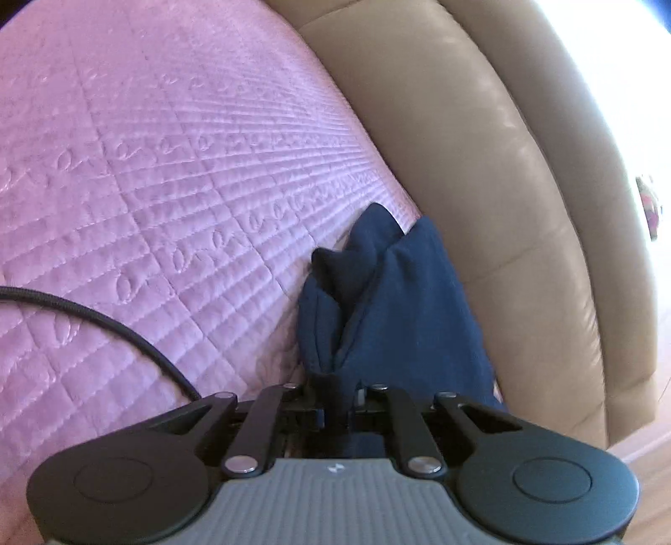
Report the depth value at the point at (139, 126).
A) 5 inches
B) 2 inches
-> A) 5 inches
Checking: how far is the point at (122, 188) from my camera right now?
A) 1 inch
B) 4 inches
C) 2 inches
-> B) 4 inches
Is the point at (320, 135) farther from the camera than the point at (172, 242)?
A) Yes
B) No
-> A) Yes
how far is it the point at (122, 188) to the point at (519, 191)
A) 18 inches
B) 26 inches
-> B) 26 inches
